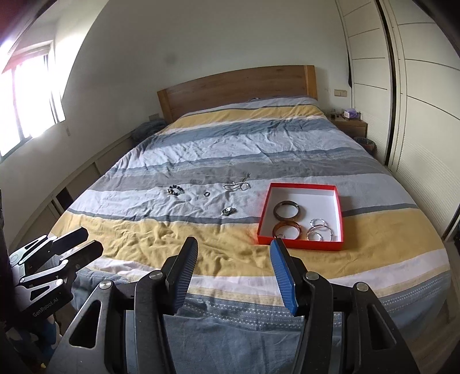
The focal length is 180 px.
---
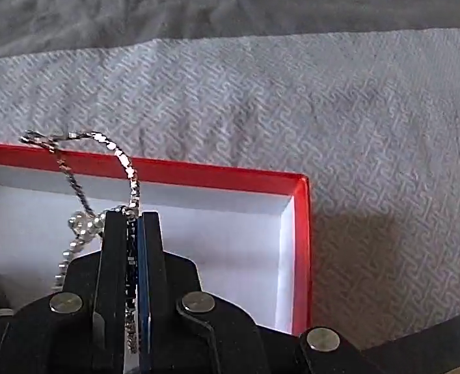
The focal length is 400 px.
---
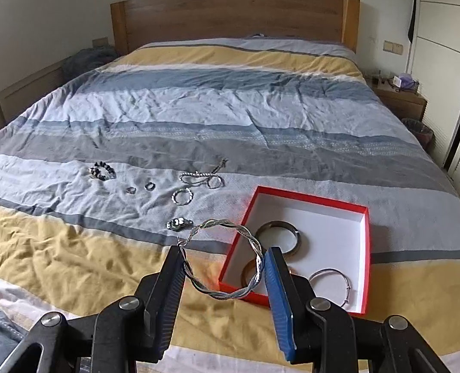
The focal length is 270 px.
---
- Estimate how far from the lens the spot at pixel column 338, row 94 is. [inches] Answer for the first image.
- The distance between the camera and the spot at pixel column 338, row 94 comes out to 61.7 in.
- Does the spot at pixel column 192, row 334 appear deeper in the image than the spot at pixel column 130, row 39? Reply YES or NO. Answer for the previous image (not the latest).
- NO
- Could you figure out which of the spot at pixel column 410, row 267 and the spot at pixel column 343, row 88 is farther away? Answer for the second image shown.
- Depth comparison of the spot at pixel column 410, row 267 and the spot at pixel column 343, row 88: the farther is the spot at pixel column 343, row 88.
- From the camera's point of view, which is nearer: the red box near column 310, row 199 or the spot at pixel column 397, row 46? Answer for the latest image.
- Weighing the red box near column 310, row 199 against the spot at pixel column 397, row 46 for camera distance, the nearer is the red box near column 310, row 199.
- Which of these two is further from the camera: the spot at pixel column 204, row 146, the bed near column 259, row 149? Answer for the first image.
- Of the spot at pixel column 204, row 146 and the bed near column 259, row 149, the more remote from the camera is the spot at pixel column 204, row 146.
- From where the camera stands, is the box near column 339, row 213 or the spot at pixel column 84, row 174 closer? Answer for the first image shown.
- The nearer to the camera, of the box near column 339, row 213 and the spot at pixel column 84, row 174, is the box near column 339, row 213.
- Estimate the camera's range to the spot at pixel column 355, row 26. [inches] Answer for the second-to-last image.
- Along the camera's viewing axis, the spot at pixel column 355, row 26 is 9.7 in out.
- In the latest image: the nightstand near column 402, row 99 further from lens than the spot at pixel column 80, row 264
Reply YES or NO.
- YES
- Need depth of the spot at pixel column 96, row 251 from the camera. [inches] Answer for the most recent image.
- From where the picture was taken, the spot at pixel column 96, row 251 is about 15.8 in away.
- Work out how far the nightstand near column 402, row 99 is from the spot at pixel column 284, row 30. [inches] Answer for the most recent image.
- The actual distance between the nightstand near column 402, row 99 and the spot at pixel column 284, row 30 is close to 36.9 in.
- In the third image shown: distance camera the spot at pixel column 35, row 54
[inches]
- The photo places the spot at pixel column 35, row 54 at a depth of 55.6 in.
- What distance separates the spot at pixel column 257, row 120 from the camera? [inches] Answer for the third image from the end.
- The spot at pixel column 257, row 120 lies at roughly 53.8 in from the camera.
